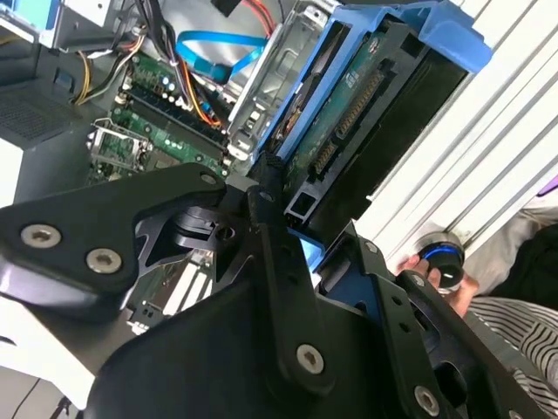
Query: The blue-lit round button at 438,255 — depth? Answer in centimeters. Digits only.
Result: 47.8
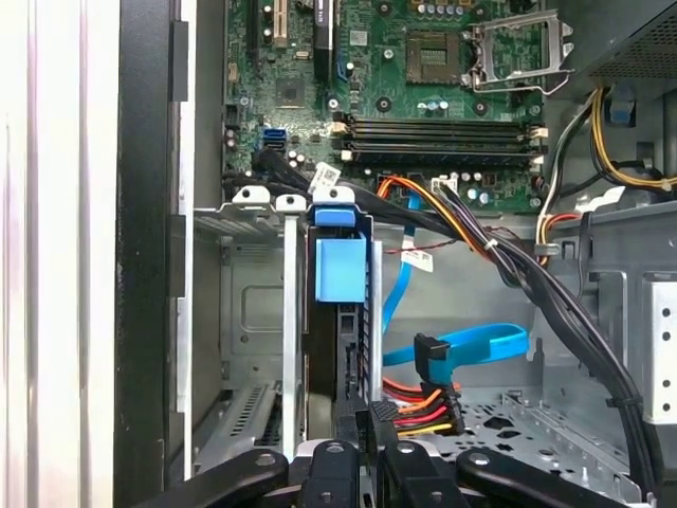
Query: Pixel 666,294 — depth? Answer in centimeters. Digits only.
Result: 17.5
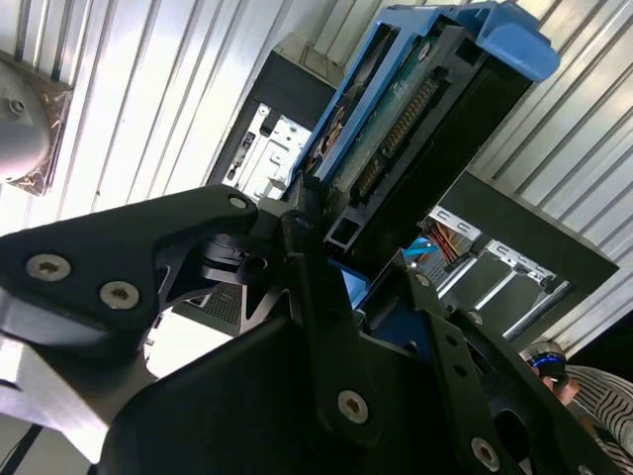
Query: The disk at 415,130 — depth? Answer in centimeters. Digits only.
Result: 11.3
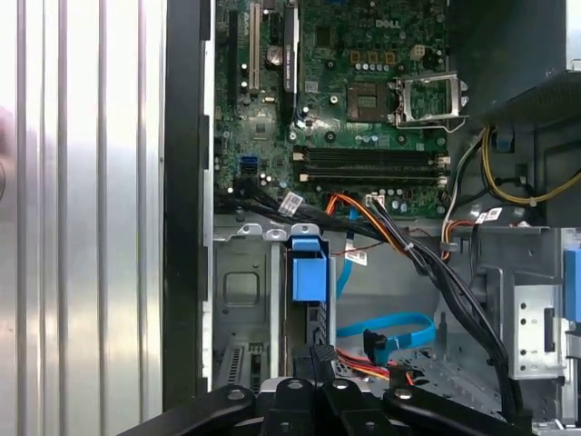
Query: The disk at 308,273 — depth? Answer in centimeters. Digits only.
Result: 22.3
